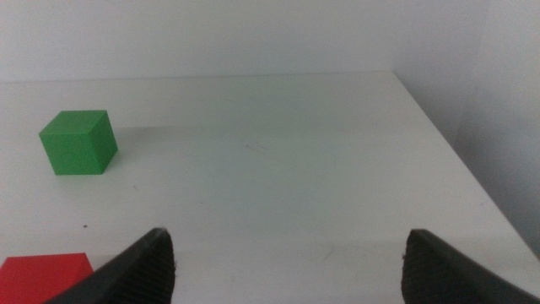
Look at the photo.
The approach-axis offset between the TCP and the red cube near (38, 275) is 94 mm.
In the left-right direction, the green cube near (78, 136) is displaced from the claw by 200 mm to the left.
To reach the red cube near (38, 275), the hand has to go left.
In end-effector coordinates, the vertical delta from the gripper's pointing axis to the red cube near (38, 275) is 83 mm down.
